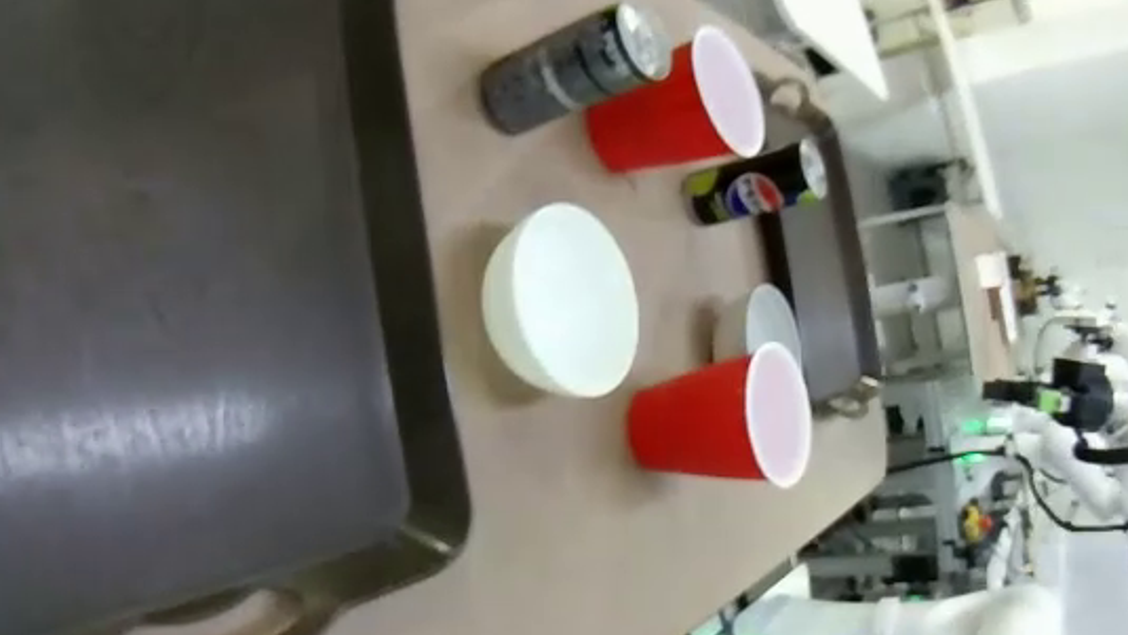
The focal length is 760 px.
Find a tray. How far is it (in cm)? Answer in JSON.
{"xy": [167, 247], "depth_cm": 29.5}
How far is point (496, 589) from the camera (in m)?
0.43
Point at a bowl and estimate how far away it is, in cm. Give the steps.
Position in the image: (561, 300)
Edge pixels: (560, 203), (560, 393)
Size in pixels = 393 - 203 = 190 px
Physical size: about 10.9 cm
Distance = focal length * physical size / size in pixels = 760 * 10.9 / 190 = 43.6 cm
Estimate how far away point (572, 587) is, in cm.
48.0
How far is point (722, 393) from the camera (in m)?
0.47
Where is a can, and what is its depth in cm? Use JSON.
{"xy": [608, 53], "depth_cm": 40.3}
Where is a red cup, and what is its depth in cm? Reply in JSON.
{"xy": [730, 418], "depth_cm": 46.4}
